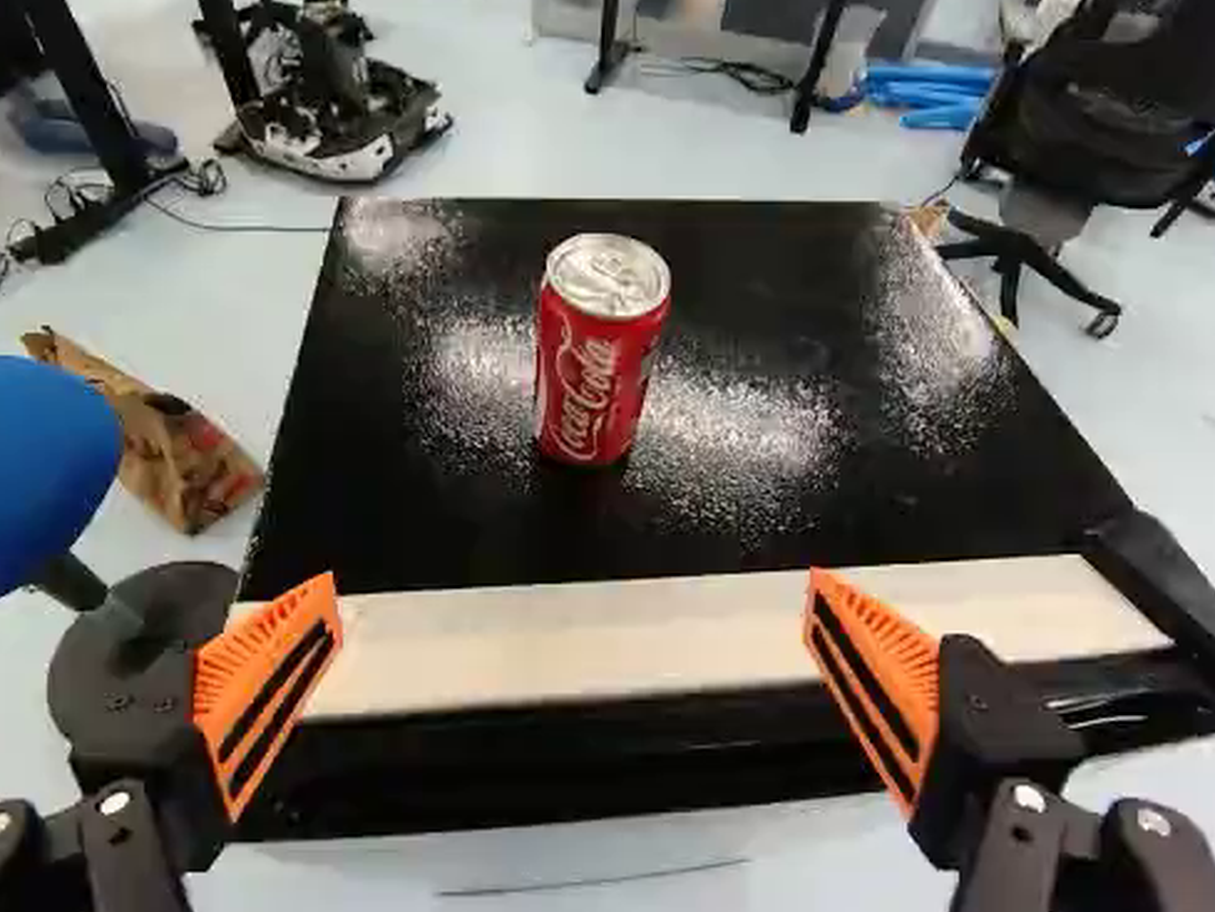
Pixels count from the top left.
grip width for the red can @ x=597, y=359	2.1 inches
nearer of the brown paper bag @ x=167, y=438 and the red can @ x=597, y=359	the red can
